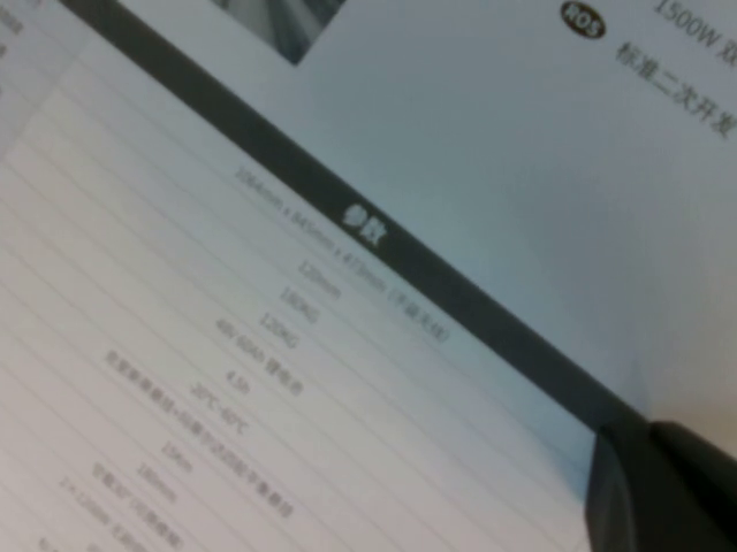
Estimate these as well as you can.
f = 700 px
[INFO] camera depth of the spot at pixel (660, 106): 12.7 cm
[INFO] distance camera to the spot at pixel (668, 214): 12.6 cm
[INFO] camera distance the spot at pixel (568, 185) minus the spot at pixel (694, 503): 3.9 cm
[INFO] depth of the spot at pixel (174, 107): 14.3 cm
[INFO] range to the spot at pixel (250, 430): 13.7 cm
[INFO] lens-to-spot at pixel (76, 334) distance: 14.5 cm
